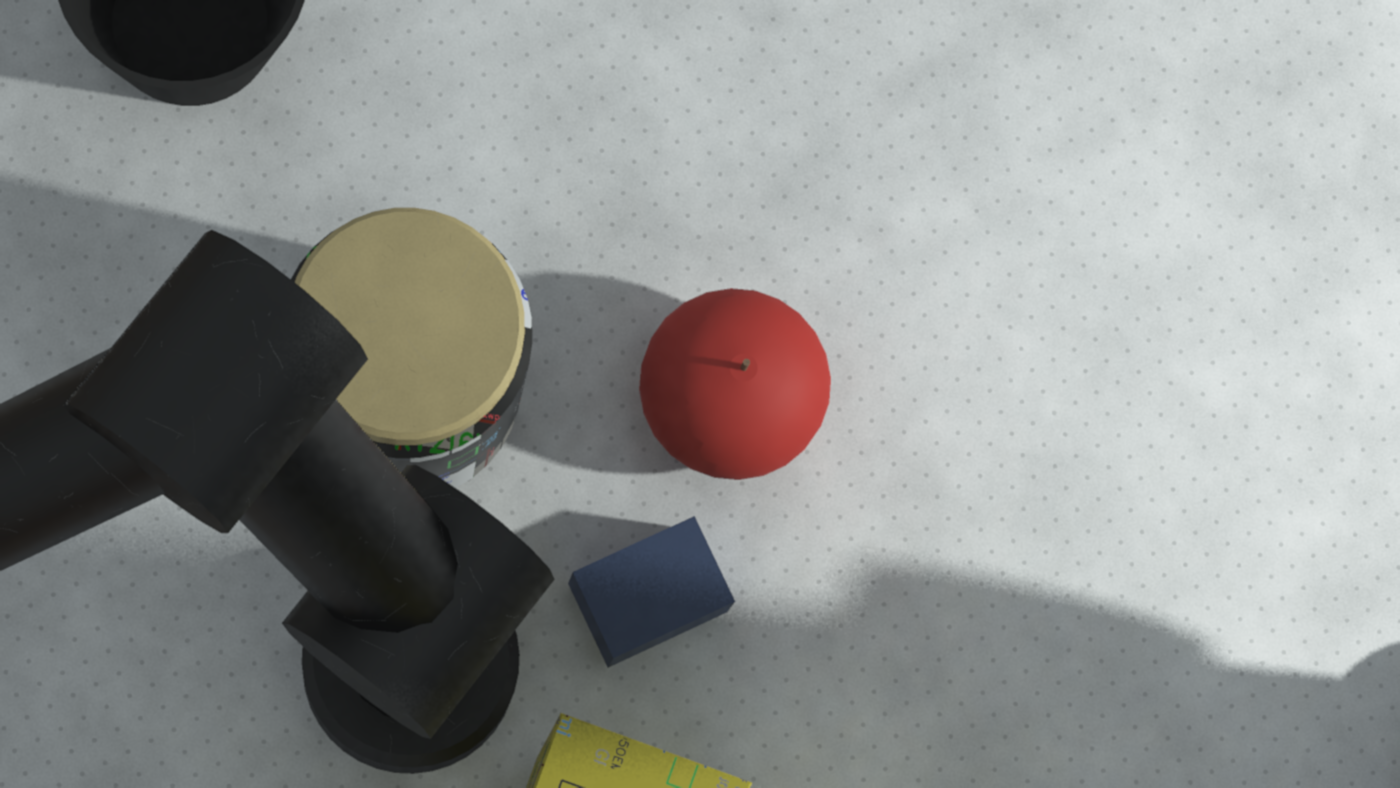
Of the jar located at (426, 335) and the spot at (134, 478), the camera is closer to the spot at (134, 478).
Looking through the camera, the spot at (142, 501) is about 3.7 ft away.
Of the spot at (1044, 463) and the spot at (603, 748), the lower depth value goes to the spot at (603, 748).
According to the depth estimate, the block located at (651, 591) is 4.6 ft from the camera.
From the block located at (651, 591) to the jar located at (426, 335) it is 0.5 ft.
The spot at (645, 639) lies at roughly 4.6 ft from the camera.
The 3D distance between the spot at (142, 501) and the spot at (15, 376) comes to 1.0 ft.
